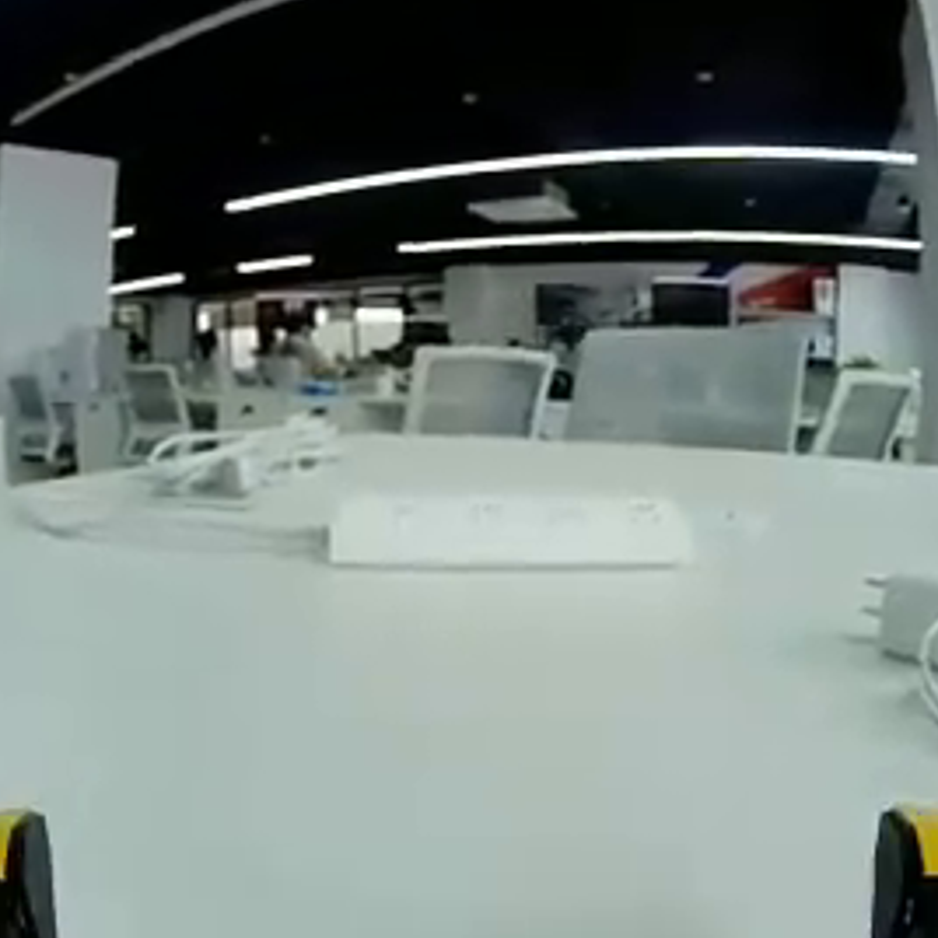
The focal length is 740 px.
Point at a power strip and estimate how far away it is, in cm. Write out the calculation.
Location: (509, 530)
Opposite edges: (327, 532), (691, 532)
Size in the image = 691 - 327 = 364 px
Real size: about 20.6 cm
Depth = focal length * real size / size in the image = 740 * 20.6 / 364 = 41.9 cm
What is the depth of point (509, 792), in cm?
18.5
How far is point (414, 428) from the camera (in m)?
2.017
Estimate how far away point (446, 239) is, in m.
4.762
